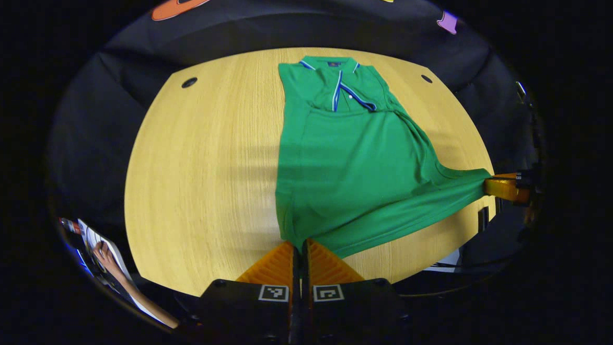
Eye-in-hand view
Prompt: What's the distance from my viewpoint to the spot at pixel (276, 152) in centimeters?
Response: 23.6 centimetres

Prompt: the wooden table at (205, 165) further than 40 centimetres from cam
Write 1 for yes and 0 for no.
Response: 0

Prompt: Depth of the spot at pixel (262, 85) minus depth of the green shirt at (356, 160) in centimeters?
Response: 5.0 centimetres

